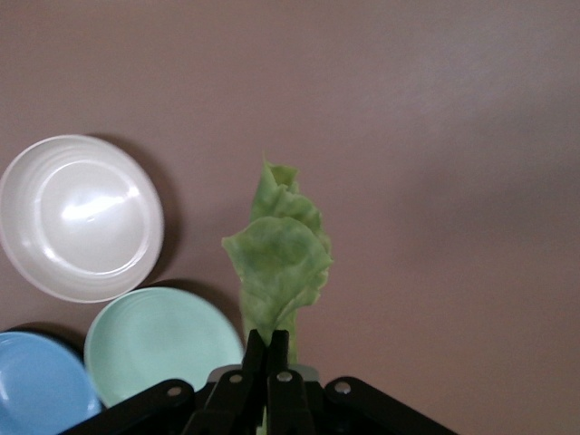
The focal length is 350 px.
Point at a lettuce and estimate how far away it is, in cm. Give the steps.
Location: (277, 267)
Endpoints: (222, 239), (326, 278)
Apparent span = √((326 − 222)² + (278 − 239)²) = 111 px
Physical span ≈ 4.6 cm
Distance from the camera = focal length × physical span / apparent span = 350 × 4.6 / 111 = 14.5 cm
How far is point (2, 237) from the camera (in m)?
0.417
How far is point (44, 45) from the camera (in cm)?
39.5
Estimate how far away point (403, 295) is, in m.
0.419
